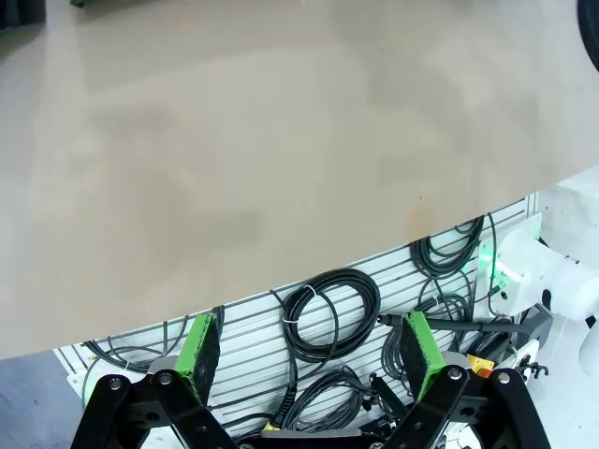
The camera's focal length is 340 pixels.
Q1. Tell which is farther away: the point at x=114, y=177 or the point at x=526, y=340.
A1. The point at x=526, y=340

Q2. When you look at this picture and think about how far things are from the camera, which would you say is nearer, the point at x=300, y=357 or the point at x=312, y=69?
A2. The point at x=312, y=69

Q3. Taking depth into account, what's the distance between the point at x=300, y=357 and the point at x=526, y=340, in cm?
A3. 72.8 cm

